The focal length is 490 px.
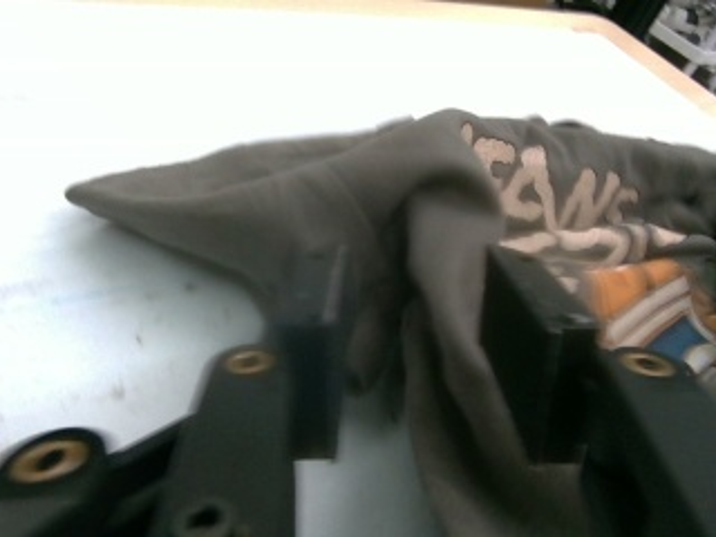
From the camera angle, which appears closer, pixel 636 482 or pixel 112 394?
pixel 636 482

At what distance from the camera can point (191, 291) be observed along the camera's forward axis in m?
0.167

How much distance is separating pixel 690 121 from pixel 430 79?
21.8 cm

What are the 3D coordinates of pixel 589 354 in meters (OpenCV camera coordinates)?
(0.036, 0.013, 0.075)

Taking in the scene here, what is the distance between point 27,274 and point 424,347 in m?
0.128

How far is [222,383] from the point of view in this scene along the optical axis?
68 millimetres

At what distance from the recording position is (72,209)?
17.9 cm

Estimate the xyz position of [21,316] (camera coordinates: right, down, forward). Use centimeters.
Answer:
(-10.2, 1.5, 14.8)

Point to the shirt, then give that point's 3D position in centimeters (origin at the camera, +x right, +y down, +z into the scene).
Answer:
(262, 213), at (-3.0, -1.7, 15.5)

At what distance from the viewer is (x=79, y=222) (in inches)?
6.91

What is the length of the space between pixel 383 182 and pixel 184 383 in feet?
0.289

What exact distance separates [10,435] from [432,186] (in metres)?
0.139

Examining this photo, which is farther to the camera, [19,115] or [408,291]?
[19,115]

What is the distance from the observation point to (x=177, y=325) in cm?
15.8

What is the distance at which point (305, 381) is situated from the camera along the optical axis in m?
0.076

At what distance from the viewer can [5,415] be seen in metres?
0.130

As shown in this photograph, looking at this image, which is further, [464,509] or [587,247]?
[587,247]

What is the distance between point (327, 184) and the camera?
162 mm
